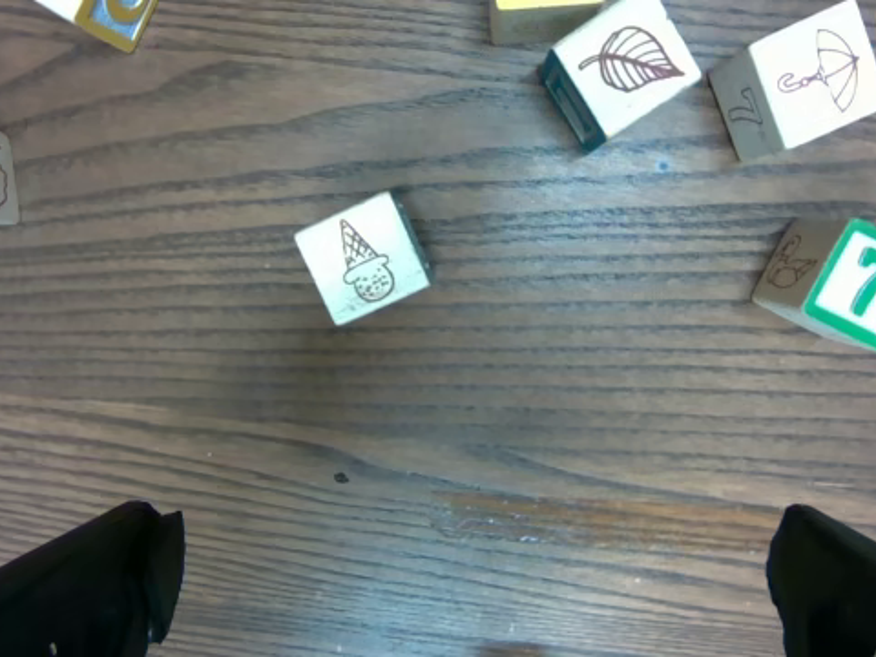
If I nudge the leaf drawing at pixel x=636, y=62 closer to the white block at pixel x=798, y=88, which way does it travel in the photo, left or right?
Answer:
right
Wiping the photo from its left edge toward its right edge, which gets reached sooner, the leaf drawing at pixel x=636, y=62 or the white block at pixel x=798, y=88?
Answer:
the leaf drawing
